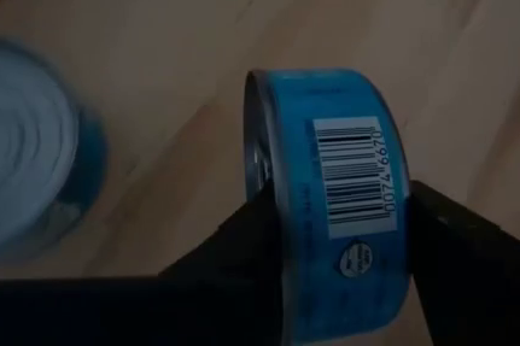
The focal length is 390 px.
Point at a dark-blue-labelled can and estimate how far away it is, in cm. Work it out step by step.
Location: (16, 140)
Edge pixels: (16, 45), (16, 259)
Apparent span = 259 - 45 = 214 px
Actual span ≈ 8.8 cm
Depth = focal length × actual span / apparent span = 390 × 8.8 / 214 = 16.0 cm
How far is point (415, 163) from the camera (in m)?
0.199
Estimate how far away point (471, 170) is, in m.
0.202
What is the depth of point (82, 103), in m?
0.182
